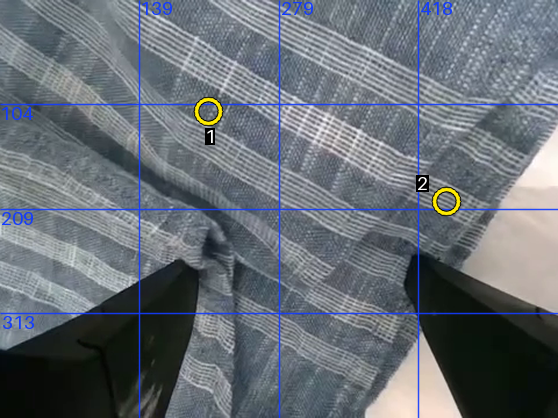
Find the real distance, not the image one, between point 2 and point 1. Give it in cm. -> Approximately 6.3 centimetres.
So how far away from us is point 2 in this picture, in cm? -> Approximately 9.3 centimetres.
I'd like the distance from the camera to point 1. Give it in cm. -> Approximately 9.3 centimetres.
